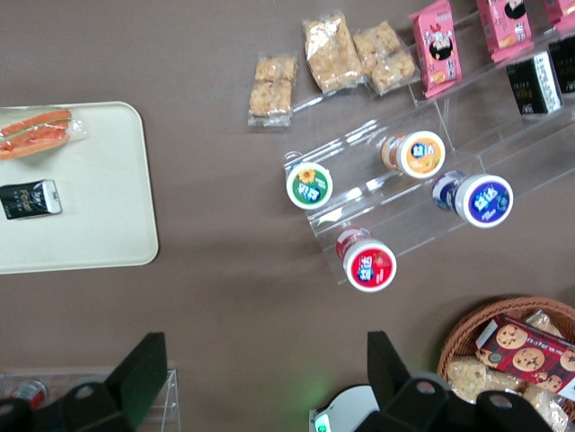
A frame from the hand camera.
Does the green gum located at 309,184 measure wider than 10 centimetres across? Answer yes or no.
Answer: No.
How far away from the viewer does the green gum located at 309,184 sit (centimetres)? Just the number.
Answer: 41.2
